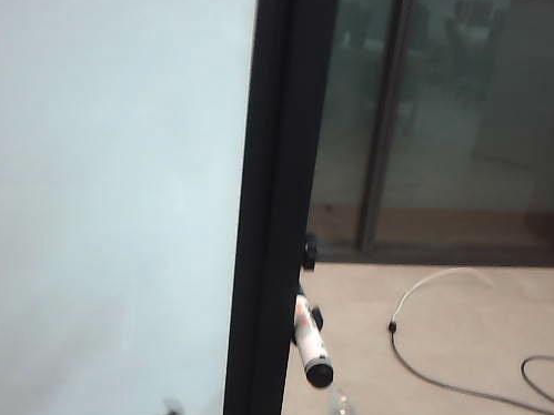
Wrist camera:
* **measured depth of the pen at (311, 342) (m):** 0.28
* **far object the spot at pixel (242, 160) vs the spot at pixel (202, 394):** spot at pixel (202, 394)
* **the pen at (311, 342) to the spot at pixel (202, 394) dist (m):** 0.09
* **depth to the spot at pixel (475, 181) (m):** 2.11
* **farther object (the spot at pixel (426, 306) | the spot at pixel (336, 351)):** spot at pixel (426, 306)
